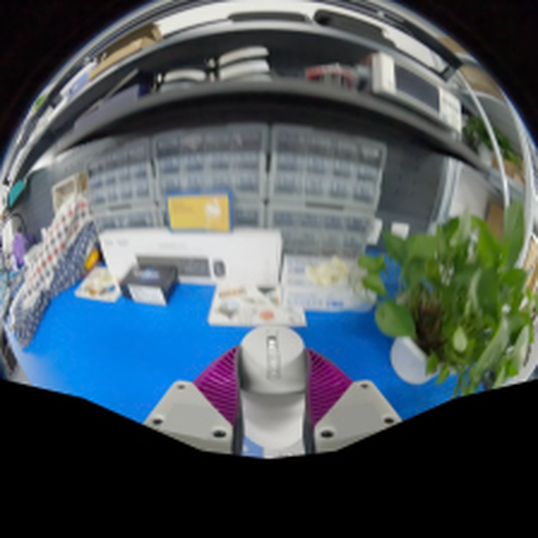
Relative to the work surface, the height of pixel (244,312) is 0.0 cm.
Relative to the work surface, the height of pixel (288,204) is 19.3 cm.
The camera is 33.9 cm above the work surface.
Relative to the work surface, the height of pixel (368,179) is 28.1 cm.
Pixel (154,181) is 25.9 cm above the work surface.
